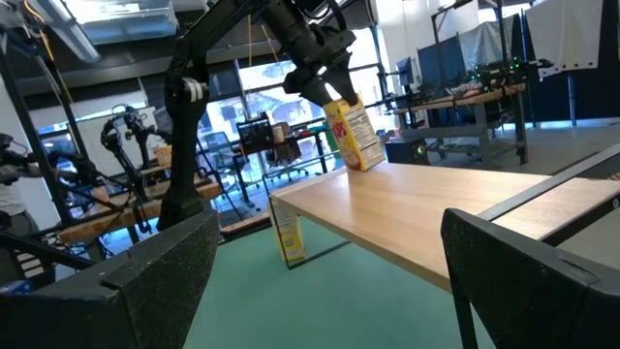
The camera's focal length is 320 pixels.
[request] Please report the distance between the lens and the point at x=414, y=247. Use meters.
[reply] Approximately 0.249 meters.
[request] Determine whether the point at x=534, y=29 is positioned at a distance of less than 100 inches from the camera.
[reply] nope
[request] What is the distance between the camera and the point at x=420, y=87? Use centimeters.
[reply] About 425.2 centimeters.
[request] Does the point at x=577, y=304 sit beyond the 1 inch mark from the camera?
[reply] yep
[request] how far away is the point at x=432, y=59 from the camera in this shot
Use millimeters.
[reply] Somewhere near 4531 millimeters.
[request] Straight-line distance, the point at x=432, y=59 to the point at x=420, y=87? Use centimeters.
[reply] Around 62.3 centimeters.
